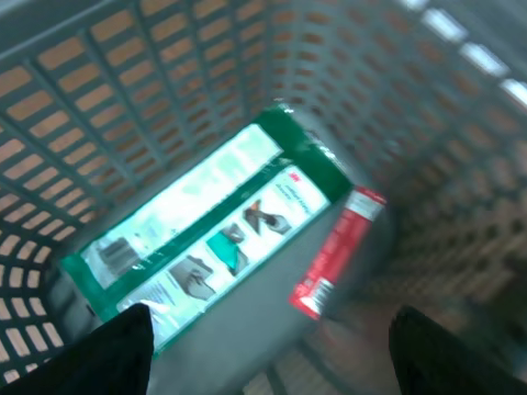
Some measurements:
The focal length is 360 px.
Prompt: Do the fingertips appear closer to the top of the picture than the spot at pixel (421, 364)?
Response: yes

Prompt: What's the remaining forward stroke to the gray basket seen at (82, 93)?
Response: 19 centimeters

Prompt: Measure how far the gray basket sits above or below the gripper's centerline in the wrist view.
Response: up: 3 centimeters

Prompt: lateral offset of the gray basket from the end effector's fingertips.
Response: left: 13 centimeters

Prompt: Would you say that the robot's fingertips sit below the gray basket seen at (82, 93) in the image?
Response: yes

